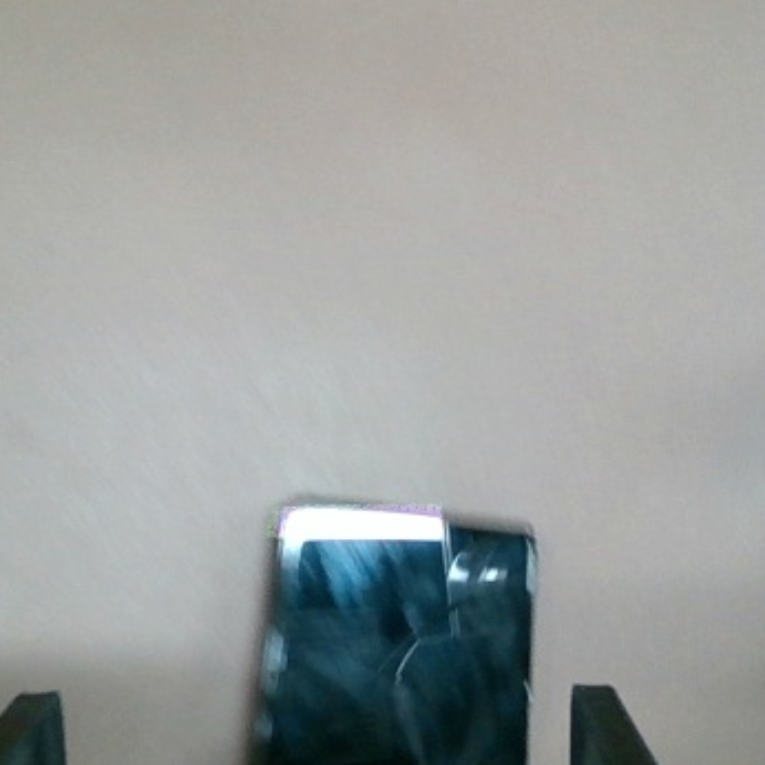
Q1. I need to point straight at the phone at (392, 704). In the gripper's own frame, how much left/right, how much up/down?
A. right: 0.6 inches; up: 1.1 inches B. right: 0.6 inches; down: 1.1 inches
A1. B.

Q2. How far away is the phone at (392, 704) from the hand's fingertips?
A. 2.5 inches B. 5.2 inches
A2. A.

